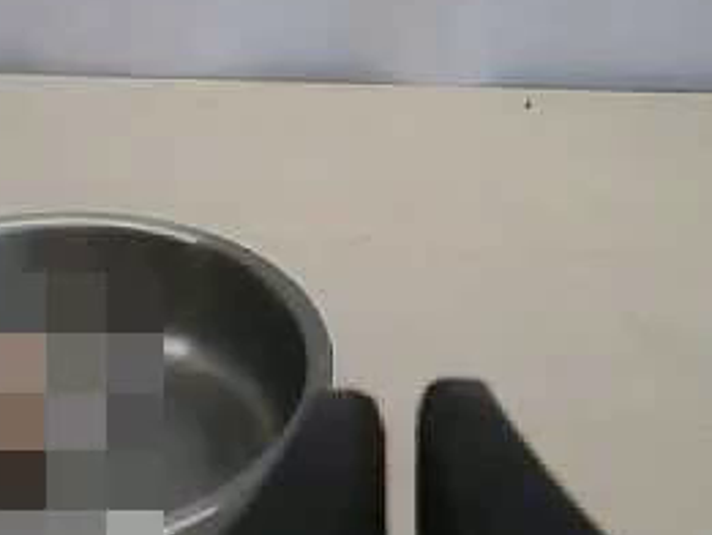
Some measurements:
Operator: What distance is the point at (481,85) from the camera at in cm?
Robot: 72.3 cm
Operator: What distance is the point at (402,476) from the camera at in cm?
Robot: 44.7 cm
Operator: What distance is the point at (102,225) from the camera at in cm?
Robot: 48.8 cm
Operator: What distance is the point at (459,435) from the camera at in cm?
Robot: 10.5 cm
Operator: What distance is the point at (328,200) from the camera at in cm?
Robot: 60.5 cm
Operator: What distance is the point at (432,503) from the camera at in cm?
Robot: 9.9 cm
